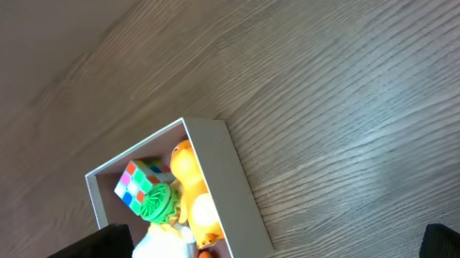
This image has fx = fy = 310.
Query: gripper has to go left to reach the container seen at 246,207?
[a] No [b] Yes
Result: [b] Yes
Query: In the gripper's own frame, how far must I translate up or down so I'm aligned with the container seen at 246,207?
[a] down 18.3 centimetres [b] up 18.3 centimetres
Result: [a] down 18.3 centimetres
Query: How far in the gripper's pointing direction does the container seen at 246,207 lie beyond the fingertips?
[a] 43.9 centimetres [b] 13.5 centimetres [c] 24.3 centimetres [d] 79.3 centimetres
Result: [c] 24.3 centimetres
